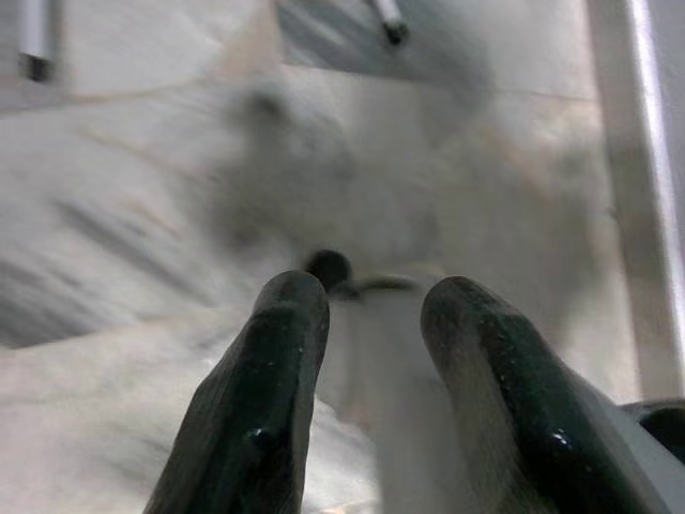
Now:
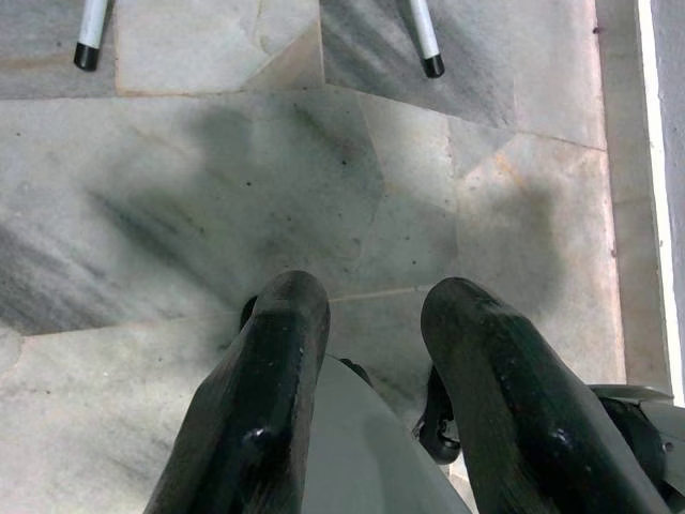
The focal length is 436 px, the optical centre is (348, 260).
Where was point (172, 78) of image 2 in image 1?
[125, 79]
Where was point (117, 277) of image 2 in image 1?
[93, 286]
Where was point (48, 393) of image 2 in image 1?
[40, 402]
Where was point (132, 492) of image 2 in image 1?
[130, 491]
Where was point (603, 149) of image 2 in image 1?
[592, 99]
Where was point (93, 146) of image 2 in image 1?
[54, 157]
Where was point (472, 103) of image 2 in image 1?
[442, 66]
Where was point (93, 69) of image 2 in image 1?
[44, 78]
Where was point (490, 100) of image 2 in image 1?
[462, 60]
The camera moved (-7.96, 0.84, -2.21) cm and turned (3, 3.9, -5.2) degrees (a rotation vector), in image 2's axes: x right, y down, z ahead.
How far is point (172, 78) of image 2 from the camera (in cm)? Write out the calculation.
Match in image 1: (125, 79)
Lens distortion: small
With the camera's turn undone = (125, 79) rotated by (-3, -3.9, 5.2) degrees = (108, 78)
Parallax in x = 108 − 172 = -64 px
Pixels from centre = 108 − 348 = -240 px
Depth = (focal length × move right − pixels from centre × move ahead) / parallax = (436 × (-7.96) − (-240) × (-2.21)) / (-64) = (-3470.56 − 530.4) / (-64) = -4000.96 / (-64) = 62.5 cm
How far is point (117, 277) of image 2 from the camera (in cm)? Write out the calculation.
Match in image 1: (93, 286)
Lens distortion: small
With the camera's turn undone = (93, 286) rotated by (-3, -3.9, 5.2) degrees = (48, 285)
Parallax in x = 48 − 117 = -69 px
Pixels from centre = 48 − 348 = -300 px
Depth = (focal length × move right − pixels from centre × move ahead) / parallax = (436 × (-7.96) − (-300) × (-2.21)) / (-69) = (-3470.56 − 663) / (-69) = -4133.56 / (-69) = 59.9 cm
